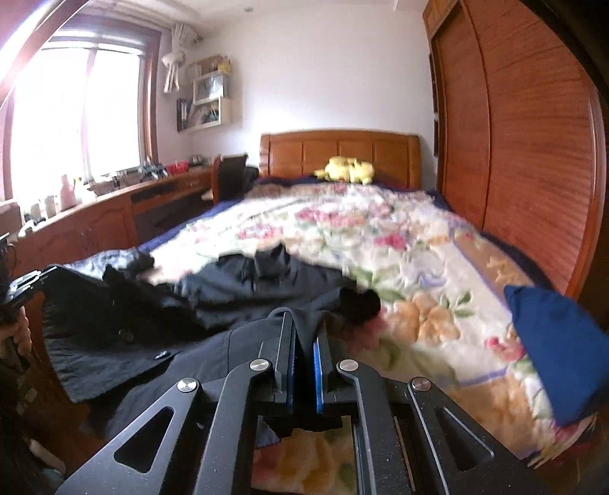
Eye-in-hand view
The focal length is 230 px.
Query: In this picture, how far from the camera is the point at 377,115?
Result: Depth: 64.8 inches.
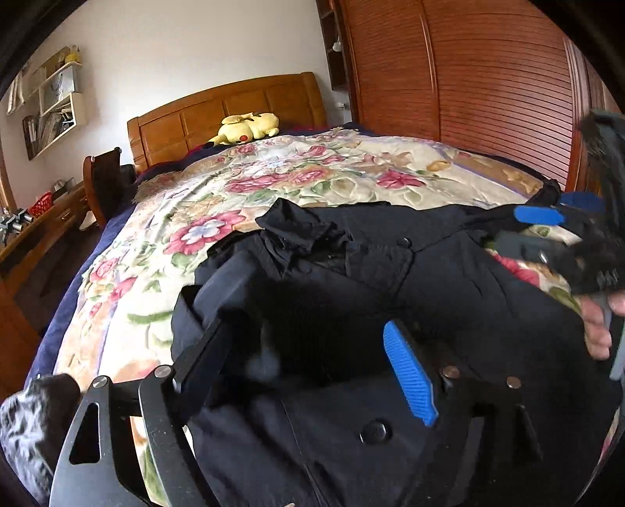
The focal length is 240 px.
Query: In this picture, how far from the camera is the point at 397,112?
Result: Depth: 40.8 inches.
